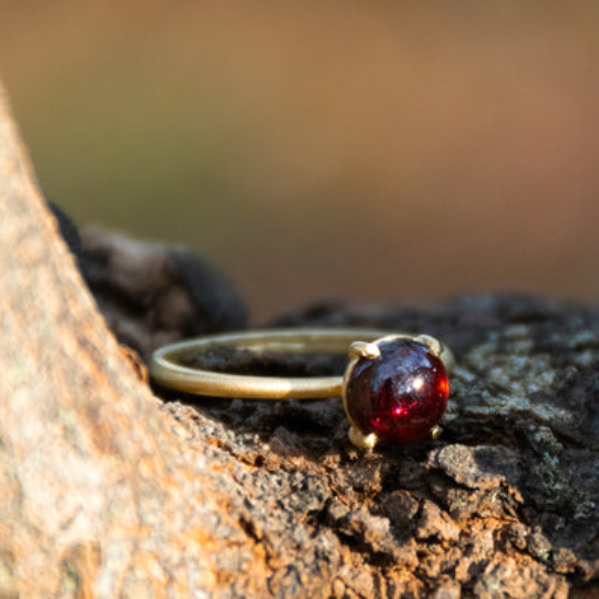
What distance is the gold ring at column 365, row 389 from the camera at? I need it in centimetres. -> approx. 9.1 cm
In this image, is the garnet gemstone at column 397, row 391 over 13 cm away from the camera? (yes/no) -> no
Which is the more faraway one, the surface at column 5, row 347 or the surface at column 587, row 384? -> the surface at column 587, row 384
